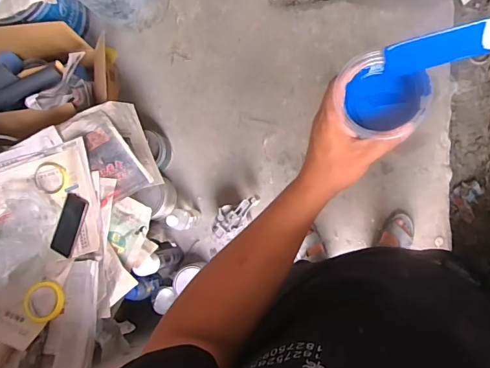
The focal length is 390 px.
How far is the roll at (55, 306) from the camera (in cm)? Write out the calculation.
Opposite edges: (43, 280), (43, 324)
Physical span ≈ 11.2 cm
Span in pixels = 324 - 280 = 44 px
Distance = focal length × physical span / span in pixels = 390 × 11.2 / 44 = 99.3 cm
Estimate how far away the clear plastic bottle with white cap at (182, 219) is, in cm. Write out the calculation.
Opposite edges: (165, 219), (197, 219)
Physical span ≈ 10.6 cm
Span in pixels = 197 - 165 = 32 px
Distance = focal length × physical span / span in pixels = 390 × 10.6 / 32 = 129.2 cm
